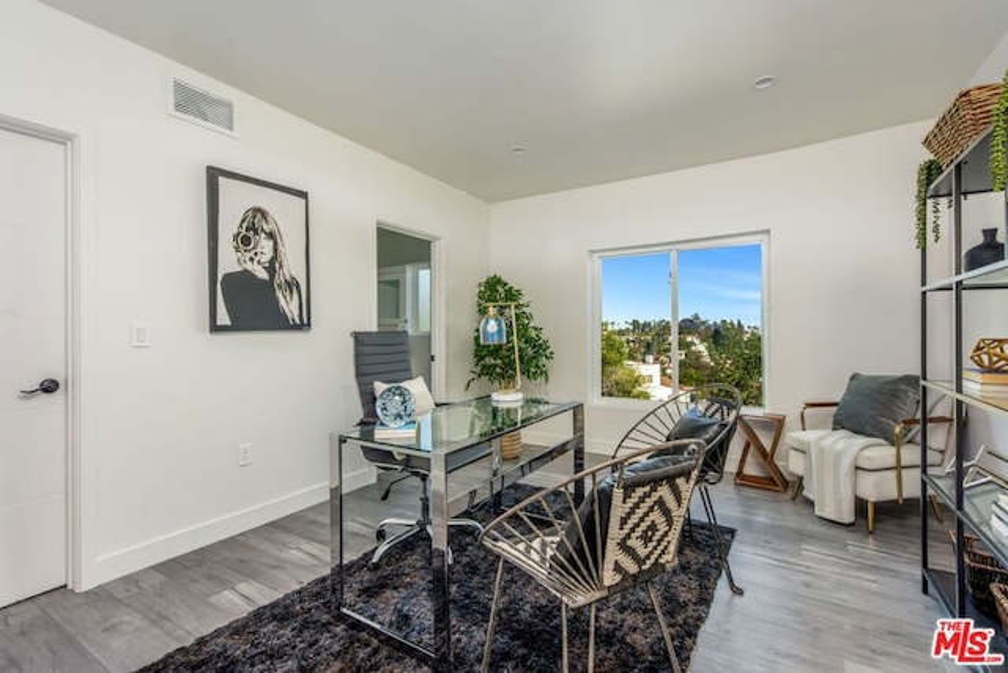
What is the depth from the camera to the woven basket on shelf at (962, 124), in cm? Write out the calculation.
Edges: (930, 154), (1001, 83)
Actual span across the view ≈ 34.4 cm
Span in pixels = √((1001 − 930)² + (154 − 83)²) = 100 px
Focal length ≈ 470 px
Distance from the camera = focal length × actual span / span in pixels = 470 × 34.4 / 100 = 161.7 cm
